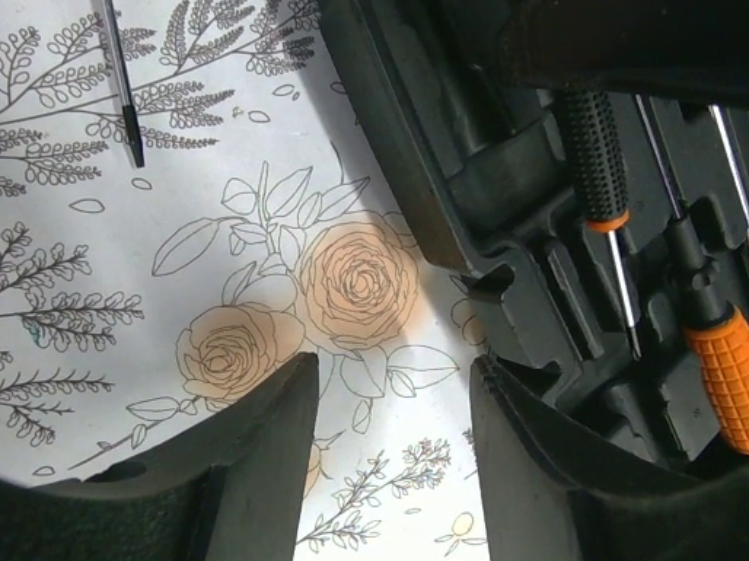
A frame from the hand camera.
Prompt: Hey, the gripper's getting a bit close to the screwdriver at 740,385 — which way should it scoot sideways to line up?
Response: Right.

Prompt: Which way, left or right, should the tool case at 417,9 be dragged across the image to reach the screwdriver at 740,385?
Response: Right.

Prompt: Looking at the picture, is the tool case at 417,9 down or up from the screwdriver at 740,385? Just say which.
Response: Up.

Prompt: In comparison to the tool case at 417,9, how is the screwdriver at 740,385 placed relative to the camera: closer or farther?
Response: Farther.

